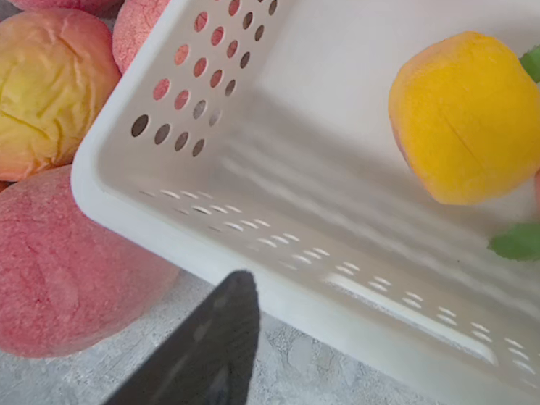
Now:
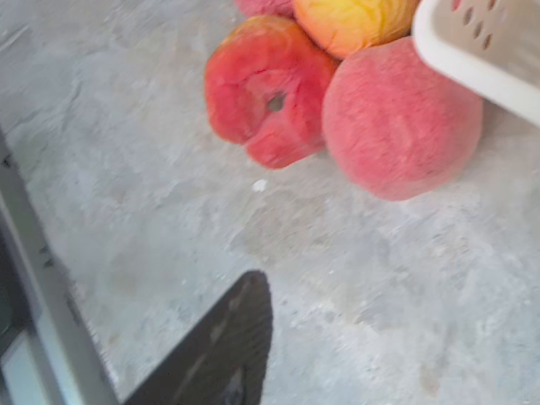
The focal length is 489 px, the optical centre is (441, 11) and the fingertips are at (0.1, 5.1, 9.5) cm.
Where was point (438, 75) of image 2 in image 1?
[101, 226]
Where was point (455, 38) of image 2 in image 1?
[124, 180]
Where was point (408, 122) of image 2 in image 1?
[71, 275]
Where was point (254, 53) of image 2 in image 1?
out of view
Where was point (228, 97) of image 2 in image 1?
out of view
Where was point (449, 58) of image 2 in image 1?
[111, 207]
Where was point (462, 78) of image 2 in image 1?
[125, 232]
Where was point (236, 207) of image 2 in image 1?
out of view
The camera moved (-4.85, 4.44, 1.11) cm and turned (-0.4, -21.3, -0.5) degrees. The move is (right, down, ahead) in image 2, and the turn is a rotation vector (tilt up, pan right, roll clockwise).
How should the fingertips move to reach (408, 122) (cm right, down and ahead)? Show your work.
In image 1: (71, 275)
Lens distortion: small
Without the rotation = (71, 275) rotated by (0.4, 21.3, 0.5) degrees = (301, 224)
Shift in x = 301 - 408 = -107 px
Pixels from centre = 301 - 441 = -140 px
Depth = (focal length * move right - pixels from centre * move ahead) / shift = (489 * (-4.85) - (-140) * 1.11) / (-107) = (-2371.65 - (-155.4)) / (-107) = -2216.25 / (-107) = 20.7 cm
Right of the camera: about -1.4 cm
Down from the camera: about 4.4 cm
From the fingertips = (right, down, depth) - fingertips = (-1.4, 4.4, 20.7) - (0.1, 5.1, 9.5) = (-1.5, -0.7, 11.2) cm
Between the fingers? no
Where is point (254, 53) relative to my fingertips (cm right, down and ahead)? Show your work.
In image 1: out of view, so can't triangulate
Depth by eye: about 24.2 cm
Right of the camera = (x - centre x) * depth / focal length = (254 - 441) * 24.2 / 489 = -9.3 cm
Down from the camera = (y - centre y) * depth / focal length = (53 - 11) * 24.2 / 489 = 2.1 cm
From the fingertips = (right, down, depth) - fingertips = (-9.3, 2.1, 24.2) - (0.1, 5.1, 9.5) = (-9.4, -3.0, 14.7) cm
Between the fingers? no
